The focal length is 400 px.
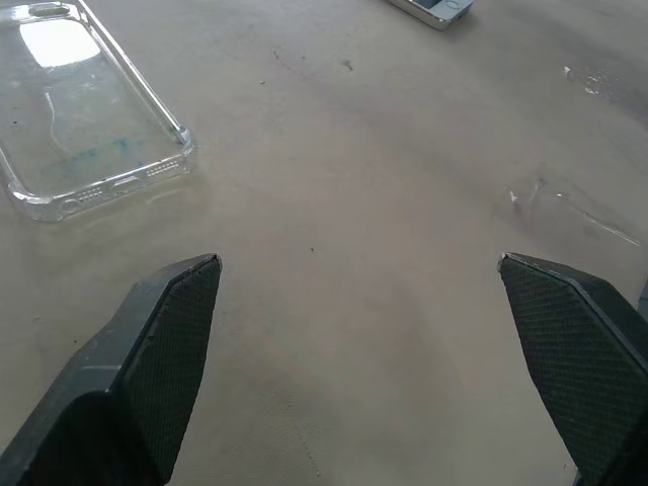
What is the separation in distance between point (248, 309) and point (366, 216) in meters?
0.06

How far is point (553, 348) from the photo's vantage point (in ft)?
0.26

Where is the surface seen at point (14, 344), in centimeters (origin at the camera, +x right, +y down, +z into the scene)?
(-8.1, 2.6, 10.3)

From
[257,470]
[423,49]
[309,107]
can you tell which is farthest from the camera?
[423,49]

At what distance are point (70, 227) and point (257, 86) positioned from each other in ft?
0.32

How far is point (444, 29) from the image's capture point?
0.810 ft

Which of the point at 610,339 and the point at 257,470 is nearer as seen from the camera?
the point at 610,339

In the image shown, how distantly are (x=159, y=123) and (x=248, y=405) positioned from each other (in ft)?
0.36

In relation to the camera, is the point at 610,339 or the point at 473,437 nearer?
the point at 610,339

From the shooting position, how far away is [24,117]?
0.14m

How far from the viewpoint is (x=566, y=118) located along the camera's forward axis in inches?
8.90

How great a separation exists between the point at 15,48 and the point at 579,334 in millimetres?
212

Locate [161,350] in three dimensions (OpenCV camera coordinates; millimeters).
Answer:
(-27, 18, 66)

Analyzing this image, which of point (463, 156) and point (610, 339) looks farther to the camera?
point (463, 156)

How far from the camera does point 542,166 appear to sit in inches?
7.74

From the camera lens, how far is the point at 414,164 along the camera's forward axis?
0.575 feet

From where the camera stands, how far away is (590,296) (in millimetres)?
70

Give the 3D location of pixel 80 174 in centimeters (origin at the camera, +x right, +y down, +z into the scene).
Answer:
(-8.3, -2.4, 13.4)

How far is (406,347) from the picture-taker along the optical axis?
128 millimetres

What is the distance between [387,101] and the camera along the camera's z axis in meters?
0.19

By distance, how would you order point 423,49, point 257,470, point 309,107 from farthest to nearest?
point 423,49 → point 309,107 → point 257,470

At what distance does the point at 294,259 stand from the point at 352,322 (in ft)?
0.09

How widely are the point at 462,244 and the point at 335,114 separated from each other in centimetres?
8.0
